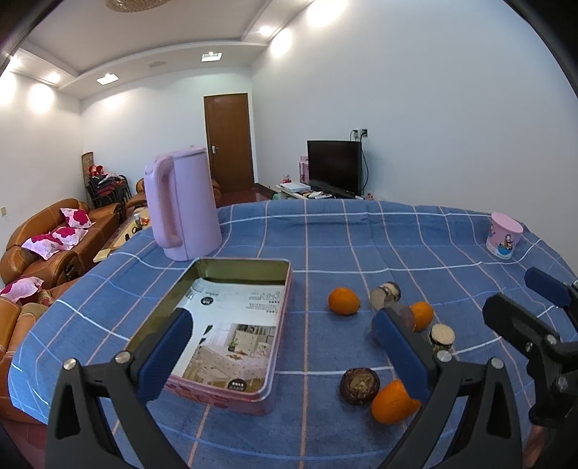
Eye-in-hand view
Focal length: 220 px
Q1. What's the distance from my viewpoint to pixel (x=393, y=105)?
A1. 119.3 cm

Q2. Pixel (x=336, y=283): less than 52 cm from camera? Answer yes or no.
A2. yes

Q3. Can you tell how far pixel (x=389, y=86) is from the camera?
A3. 114.0 cm

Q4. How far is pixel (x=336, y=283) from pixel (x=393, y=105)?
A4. 154.5 cm

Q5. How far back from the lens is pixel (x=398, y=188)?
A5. 142.3 cm

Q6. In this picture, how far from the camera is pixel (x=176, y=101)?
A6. 315.2 cm

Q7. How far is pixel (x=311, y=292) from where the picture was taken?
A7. 31.2 cm

